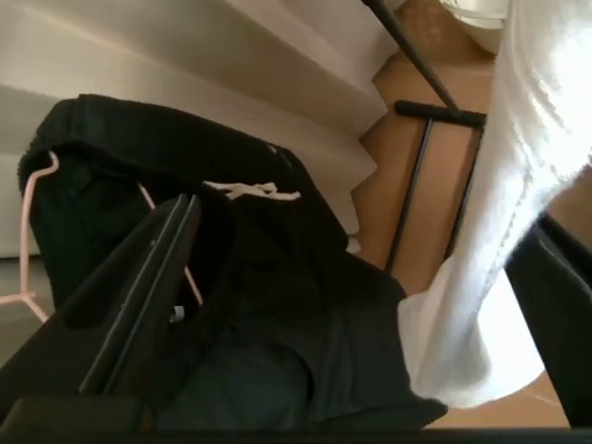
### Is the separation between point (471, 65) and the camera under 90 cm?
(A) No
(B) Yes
(A)

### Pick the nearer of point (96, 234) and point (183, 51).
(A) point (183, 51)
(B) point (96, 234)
(B)

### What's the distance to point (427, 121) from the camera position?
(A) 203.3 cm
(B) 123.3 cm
(B)

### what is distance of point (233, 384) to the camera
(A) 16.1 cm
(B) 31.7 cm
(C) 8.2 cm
(B)

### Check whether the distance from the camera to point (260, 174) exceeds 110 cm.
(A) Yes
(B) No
(B)

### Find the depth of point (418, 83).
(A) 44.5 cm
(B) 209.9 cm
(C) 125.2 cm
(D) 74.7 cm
(C)

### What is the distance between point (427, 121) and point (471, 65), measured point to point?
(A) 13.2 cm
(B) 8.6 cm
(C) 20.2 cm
(C)

